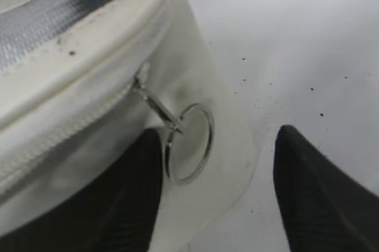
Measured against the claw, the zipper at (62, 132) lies left.
